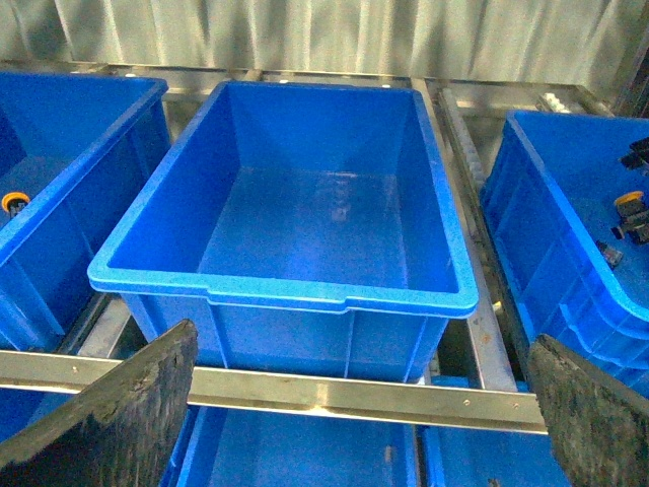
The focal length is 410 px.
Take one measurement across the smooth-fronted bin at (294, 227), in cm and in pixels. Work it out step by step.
Physical size ≈ 34.2 cm
Opposite edges: (126, 213), (462, 240)
Size in pixels = sqrt((462 - 126)^2 + (240 - 213)^2) = 337 px
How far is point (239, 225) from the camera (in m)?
0.677
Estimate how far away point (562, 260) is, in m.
0.442
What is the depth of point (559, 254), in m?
0.448
